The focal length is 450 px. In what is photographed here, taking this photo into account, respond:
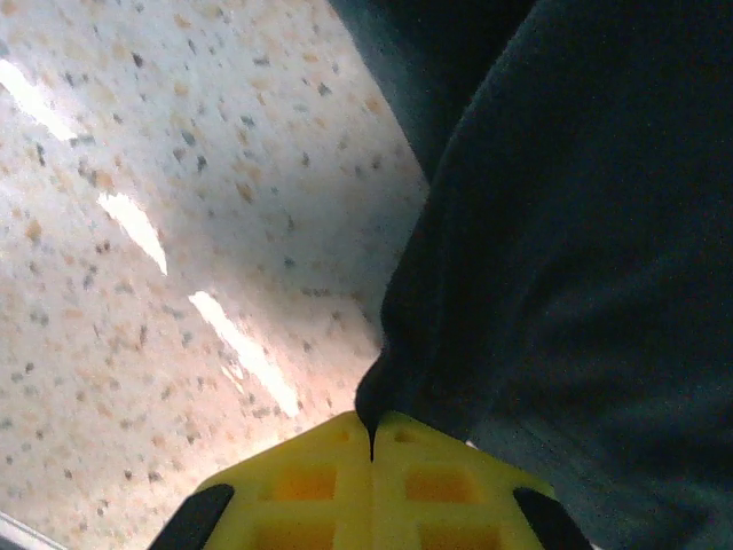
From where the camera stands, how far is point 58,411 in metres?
0.107

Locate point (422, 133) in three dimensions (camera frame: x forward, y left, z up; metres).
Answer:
(0.092, -0.012, 0.029)

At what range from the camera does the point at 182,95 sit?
0.269ft

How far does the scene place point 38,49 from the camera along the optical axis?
75 mm

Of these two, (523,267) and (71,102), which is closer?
(71,102)

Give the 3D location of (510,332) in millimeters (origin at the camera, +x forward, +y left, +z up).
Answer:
(109, -35, -14)

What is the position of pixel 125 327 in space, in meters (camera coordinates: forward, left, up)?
(0.101, 0.055, -0.012)

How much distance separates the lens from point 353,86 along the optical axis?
87mm

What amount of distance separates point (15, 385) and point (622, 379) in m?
0.154

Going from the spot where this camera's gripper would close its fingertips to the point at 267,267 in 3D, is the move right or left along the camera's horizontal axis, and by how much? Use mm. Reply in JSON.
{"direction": "left", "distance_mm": 24}

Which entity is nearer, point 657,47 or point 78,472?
point 657,47

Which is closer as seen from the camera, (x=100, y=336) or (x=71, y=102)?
(x=71, y=102)

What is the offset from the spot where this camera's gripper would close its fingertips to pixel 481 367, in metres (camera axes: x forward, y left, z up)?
(0.017, -0.027, 0.011)

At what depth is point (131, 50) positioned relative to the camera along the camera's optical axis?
7.7 centimetres

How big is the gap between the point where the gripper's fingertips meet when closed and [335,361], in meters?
0.028

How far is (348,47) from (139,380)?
0.294 feet

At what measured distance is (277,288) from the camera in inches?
4.10

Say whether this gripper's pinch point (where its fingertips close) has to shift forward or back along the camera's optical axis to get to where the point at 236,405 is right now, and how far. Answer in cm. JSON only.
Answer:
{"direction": "forward", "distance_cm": 2.4}

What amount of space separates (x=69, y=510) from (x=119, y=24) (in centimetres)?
12.4

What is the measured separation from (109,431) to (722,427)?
0.179 m

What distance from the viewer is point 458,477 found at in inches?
2.72

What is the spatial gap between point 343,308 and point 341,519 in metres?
0.059

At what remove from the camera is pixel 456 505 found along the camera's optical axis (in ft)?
0.191

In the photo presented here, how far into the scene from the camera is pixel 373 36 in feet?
0.275

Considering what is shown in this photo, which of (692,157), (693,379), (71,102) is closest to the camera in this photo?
(71,102)

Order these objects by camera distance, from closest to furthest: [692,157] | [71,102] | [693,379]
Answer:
1. [71,102]
2. [692,157]
3. [693,379]

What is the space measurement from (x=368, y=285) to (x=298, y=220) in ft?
0.078
